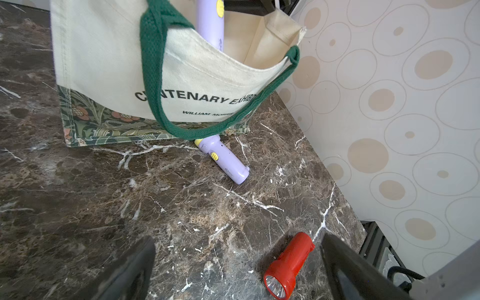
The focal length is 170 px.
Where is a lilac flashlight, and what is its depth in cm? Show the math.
Position in the image: (210, 145)
Endpoints: (216, 163), (229, 150)
Span in the image = √((229 − 216)² + (163 − 150)²) = 18 px
Actual span ≈ 3.5 cm
Depth = focal length × actual span ÷ span in the image = 170 × 3.5 ÷ 18 = 33.1 cm
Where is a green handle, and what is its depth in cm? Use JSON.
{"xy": [160, 17], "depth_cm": 11.1}
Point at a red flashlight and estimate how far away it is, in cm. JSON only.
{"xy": [284, 269], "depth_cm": 26.8}
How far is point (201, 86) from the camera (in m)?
0.171
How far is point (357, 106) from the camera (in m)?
0.520
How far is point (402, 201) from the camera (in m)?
0.484
